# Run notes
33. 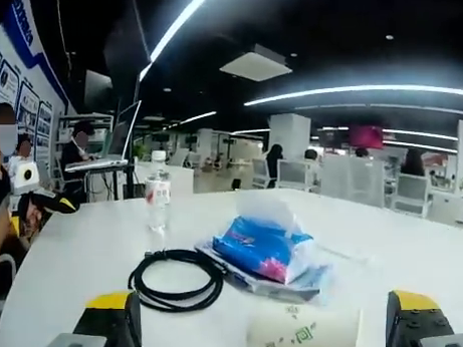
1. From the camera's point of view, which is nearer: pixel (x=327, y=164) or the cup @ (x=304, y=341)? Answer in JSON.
{"estimate": "cup @ (x=304, y=341)"}
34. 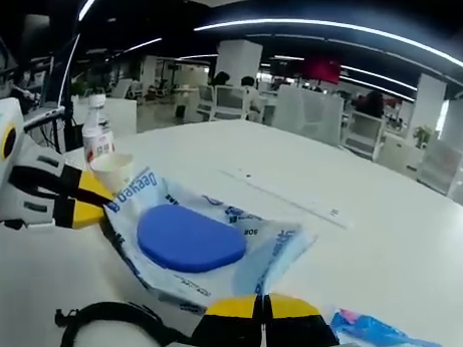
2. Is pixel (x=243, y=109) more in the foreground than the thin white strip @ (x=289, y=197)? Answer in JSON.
{"estimate": false}
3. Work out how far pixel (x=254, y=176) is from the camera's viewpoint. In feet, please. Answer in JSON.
{"estimate_ft": 1.5}
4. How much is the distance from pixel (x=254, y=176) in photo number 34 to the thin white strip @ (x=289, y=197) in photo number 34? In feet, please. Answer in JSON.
{"estimate_ft": 0.3}
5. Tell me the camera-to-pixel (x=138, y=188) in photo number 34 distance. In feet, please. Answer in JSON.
{"estimate_ft": 0.7}
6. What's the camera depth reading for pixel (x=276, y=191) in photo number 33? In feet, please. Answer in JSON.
{"estimate_ft": 3.6}
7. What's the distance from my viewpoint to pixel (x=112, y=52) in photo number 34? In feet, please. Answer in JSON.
{"estimate_ft": 14.1}
